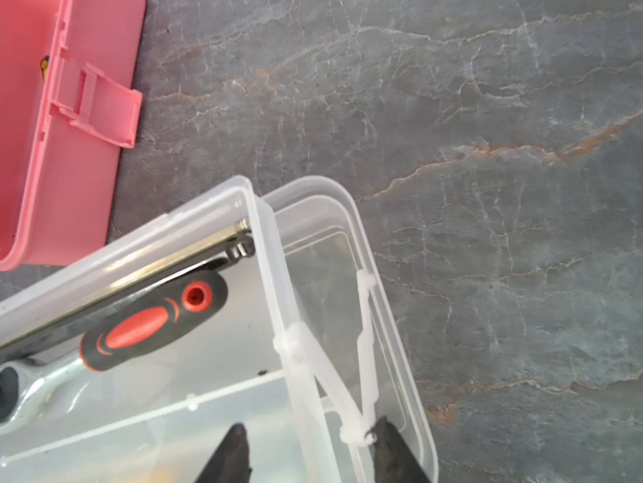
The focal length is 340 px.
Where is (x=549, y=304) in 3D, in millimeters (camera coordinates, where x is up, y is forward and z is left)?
(-33, 193, -125)

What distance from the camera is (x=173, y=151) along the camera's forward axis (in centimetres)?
29.3

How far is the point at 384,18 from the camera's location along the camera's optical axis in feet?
0.812

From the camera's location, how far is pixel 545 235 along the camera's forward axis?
199mm

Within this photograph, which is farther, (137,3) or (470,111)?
(137,3)

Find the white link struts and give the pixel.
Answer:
(368,370)

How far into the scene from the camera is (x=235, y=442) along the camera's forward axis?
0.280 feet

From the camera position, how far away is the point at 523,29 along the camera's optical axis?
218 mm

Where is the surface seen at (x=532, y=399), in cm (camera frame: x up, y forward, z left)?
(-8.0, 18.9, -11.4)

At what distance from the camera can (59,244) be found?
0.263m

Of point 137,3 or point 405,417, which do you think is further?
point 137,3

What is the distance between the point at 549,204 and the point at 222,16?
28.3 centimetres

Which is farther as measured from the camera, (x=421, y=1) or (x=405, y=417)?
(x=421, y=1)

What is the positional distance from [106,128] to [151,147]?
3.7 cm

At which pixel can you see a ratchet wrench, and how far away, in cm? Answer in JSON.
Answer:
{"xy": [113, 345], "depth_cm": 16.5}

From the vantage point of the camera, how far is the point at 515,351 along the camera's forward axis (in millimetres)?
195

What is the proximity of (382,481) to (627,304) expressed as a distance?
17.5 cm

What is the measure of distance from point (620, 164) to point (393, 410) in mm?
179

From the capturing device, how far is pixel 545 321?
0.193 m
